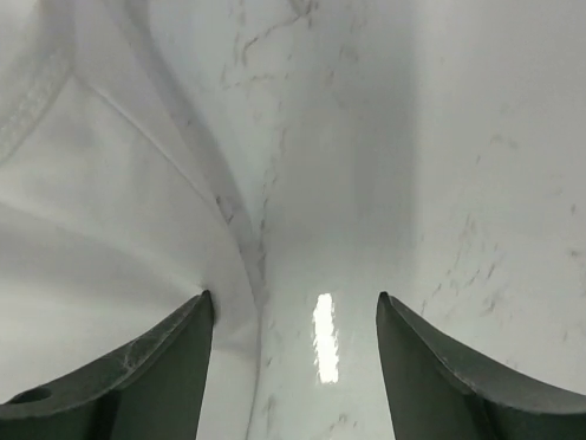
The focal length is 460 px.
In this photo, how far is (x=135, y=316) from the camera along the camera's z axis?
6.69 inches

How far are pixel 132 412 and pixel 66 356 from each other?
0.11m

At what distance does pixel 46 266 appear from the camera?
0.16 meters

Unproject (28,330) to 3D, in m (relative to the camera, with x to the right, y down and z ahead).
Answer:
(-0.098, 0.041, 0.169)

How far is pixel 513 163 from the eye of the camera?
0.543ft

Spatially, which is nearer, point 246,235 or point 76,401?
point 76,401

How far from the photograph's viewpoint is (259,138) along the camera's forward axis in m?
0.16

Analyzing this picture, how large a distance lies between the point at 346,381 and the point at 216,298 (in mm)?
64

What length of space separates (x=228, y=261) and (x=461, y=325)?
0.10 meters

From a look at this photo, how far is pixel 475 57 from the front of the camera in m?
0.16

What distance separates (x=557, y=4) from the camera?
0.15m

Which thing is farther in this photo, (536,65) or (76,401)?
(536,65)

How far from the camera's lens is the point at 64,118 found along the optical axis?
0.501 feet

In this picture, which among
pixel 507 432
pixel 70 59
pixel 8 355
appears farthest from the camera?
pixel 8 355

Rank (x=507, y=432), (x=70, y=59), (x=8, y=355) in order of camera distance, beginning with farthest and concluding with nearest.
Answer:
(x=8, y=355) → (x=70, y=59) → (x=507, y=432)

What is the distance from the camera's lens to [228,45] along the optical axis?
0.15 m

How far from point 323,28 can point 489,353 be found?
140mm

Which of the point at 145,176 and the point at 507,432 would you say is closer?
the point at 507,432

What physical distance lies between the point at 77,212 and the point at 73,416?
0.11 m

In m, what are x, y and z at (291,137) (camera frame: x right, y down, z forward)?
(-0.001, -0.028, 0.162)

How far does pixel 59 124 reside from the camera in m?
0.15

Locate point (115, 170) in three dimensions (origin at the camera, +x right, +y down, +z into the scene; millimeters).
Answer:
(-60, -16, 157)

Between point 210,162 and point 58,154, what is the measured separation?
50 millimetres
